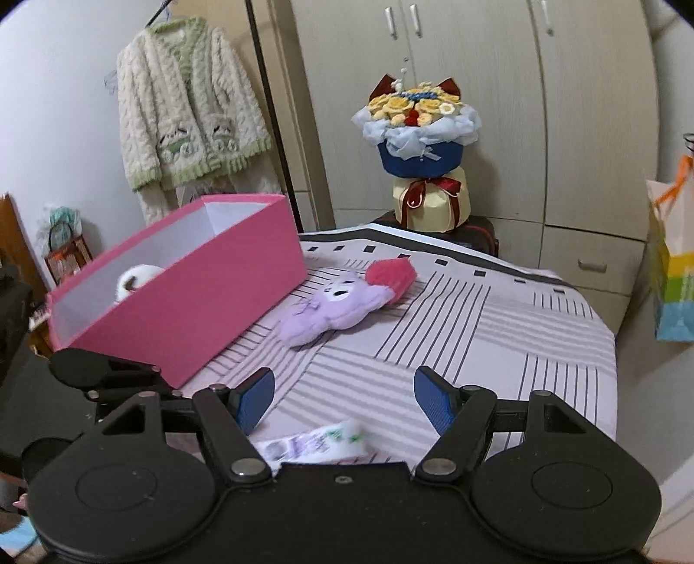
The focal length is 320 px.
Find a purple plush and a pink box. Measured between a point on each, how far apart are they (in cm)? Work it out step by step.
Purple plush: pixel (341, 304), depth ≈ 29.6 cm
Pink box: pixel (230, 255), depth ≈ 30.5 cm
Gap in the image plane ≈ 12.0 cm
Depth gap = 30.5 − 29.6 = 0.9 cm
Distance = √(gap in the image plane² + depth gap²) = √(12.0² + 0.9²) = 12.0 cm
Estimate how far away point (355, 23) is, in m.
0.679
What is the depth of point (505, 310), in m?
0.305
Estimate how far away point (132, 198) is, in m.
1.327
